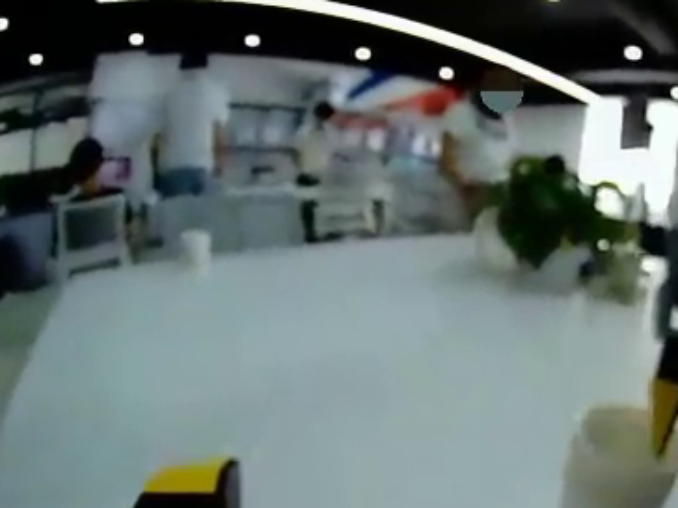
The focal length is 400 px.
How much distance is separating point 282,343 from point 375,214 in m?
2.631

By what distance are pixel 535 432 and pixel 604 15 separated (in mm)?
4205

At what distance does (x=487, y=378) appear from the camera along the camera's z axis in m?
0.453

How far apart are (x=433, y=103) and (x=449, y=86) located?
0.566 metres

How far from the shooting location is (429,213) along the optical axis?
319.6 centimetres

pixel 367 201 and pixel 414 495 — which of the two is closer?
pixel 414 495

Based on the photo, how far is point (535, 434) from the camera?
0.333 metres

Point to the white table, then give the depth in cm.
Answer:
[338, 376], 47.1 cm

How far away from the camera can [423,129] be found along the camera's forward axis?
5.059 m

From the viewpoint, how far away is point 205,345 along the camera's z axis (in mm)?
557

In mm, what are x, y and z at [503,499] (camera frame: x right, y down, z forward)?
(123, 200, 256)

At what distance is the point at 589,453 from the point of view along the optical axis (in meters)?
0.164

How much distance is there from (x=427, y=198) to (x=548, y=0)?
92.89 inches

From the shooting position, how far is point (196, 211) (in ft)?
3.742

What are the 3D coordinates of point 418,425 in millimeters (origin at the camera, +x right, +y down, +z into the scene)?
(75, 174, 371)

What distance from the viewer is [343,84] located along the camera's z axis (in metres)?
5.277

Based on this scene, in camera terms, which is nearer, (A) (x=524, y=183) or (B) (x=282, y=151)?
(A) (x=524, y=183)

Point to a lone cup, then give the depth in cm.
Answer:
(196, 248), 94.2 cm

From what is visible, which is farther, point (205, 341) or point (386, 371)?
point (205, 341)
